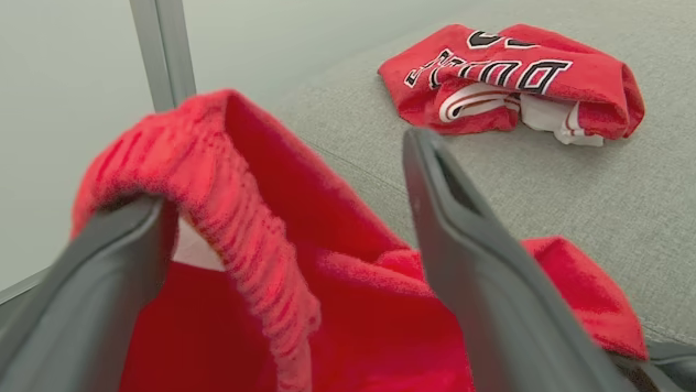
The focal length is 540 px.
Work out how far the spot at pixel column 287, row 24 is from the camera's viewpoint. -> I'd say 90 cm.
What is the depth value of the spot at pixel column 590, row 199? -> Depth: 45 cm.
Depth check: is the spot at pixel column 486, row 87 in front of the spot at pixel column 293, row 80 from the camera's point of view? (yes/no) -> yes
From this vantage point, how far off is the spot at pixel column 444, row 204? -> About 9 cm from the camera.
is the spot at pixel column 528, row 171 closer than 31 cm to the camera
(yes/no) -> no
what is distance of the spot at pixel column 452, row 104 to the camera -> The spot at pixel column 452, row 104 sits about 50 cm away.
